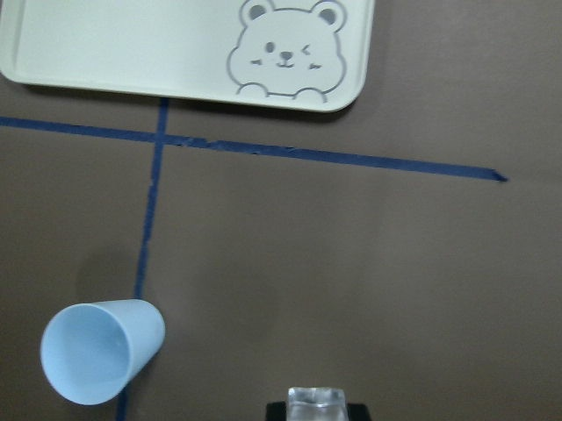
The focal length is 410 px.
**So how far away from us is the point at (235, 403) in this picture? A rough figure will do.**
15 inches

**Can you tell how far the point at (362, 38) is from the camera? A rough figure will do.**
15 inches

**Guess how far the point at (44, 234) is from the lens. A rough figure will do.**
16 inches

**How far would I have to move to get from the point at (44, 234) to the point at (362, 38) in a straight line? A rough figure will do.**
14 inches

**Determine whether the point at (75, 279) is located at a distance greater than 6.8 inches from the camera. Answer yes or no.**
yes

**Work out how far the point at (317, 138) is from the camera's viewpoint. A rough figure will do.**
15 inches

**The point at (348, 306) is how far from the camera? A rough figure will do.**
14 inches

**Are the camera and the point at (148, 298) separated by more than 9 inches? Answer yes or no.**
yes

